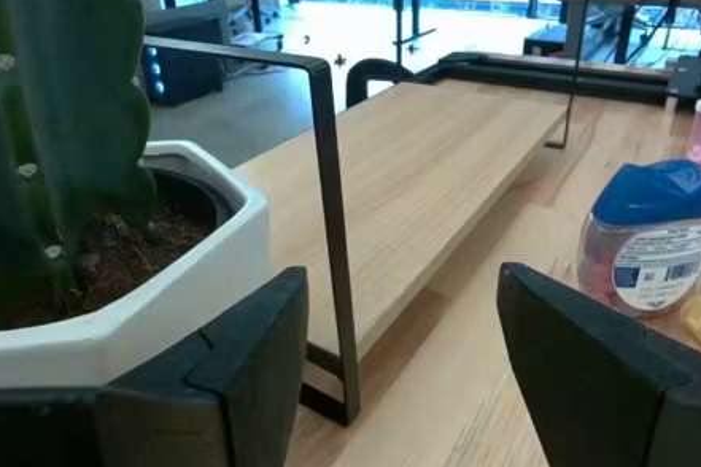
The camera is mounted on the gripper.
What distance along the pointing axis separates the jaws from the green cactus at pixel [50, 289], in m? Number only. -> 0.040
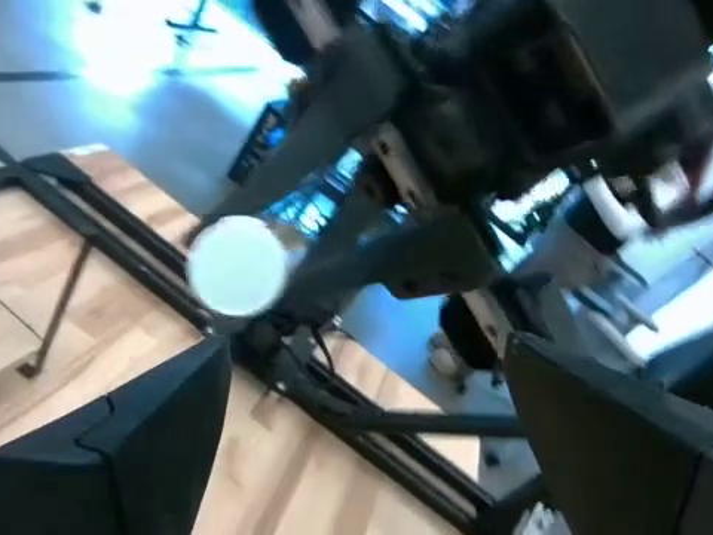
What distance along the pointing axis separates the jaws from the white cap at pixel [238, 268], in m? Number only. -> 0.025
